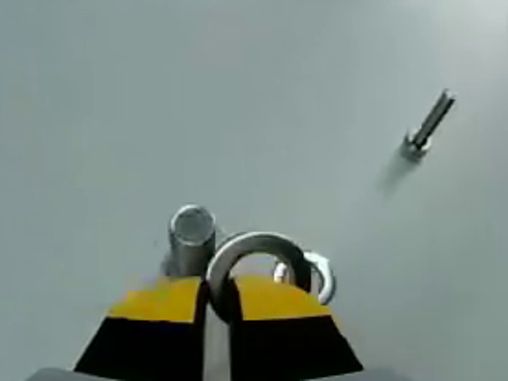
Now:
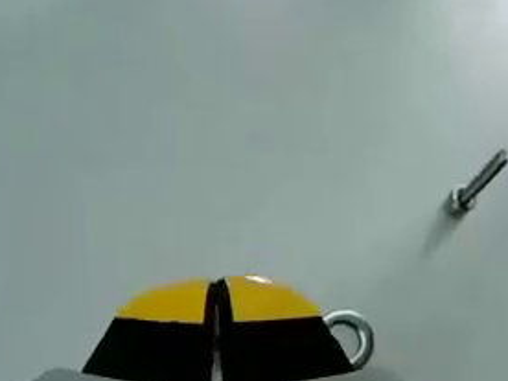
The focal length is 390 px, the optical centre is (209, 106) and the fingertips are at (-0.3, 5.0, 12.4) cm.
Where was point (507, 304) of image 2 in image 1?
[474, 243]
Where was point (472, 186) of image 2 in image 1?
[424, 128]
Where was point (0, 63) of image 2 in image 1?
out of view
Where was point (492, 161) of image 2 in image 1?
[439, 100]
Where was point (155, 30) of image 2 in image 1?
[122, 6]
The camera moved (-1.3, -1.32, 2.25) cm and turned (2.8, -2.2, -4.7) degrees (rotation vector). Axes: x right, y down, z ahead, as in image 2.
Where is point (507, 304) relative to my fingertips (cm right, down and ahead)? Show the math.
In image 1: (474, 243)
Lens distortion: too large to triangulate
Estimated depth ~ 17.2 cm
Right of the camera ~ 19.3 cm
Down from the camera ~ 12.8 cm
Offset = (right, down, depth) - fingertips = (19.3, 12.8, 17.2) - (-0.3, 5.0, 12.4) = (19.6, 7.8, 4.8) cm
Is that point where the fingertips would close? no
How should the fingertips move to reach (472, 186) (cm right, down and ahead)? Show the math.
In image 1: (424, 128)
Lens distortion: too large to triangulate
Estimated depth ~ 20.2 cm
Right of the camera ~ 16.6 cm
Down from the camera ~ 5.1 cm
Offset = (right, down, depth) - fingertips = (16.6, 5.1, 20.2) - (-0.3, 5.0, 12.4) = (16.9, 0.1, 7.8) cm
Is that point where the fingertips would close? no
